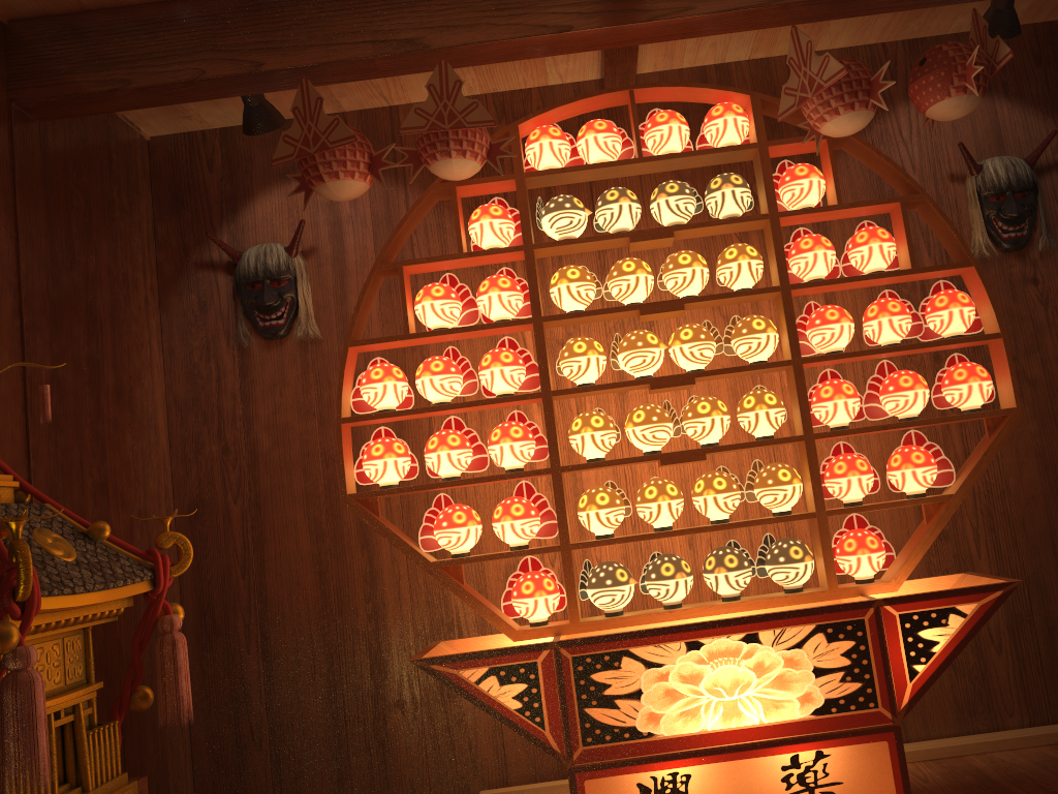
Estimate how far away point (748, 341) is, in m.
2.628
